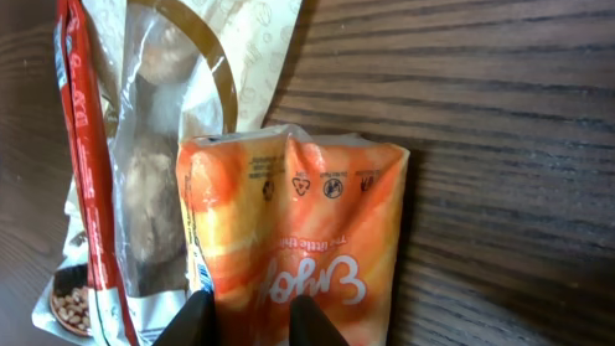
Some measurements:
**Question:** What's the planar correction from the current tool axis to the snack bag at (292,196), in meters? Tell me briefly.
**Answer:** Move 0.008 meters to the right and 0.028 meters up.

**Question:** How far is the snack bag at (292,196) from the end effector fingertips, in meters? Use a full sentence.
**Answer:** Distance from the claw tips to the snack bag at (292,196) is estimated at 0.030 meters.

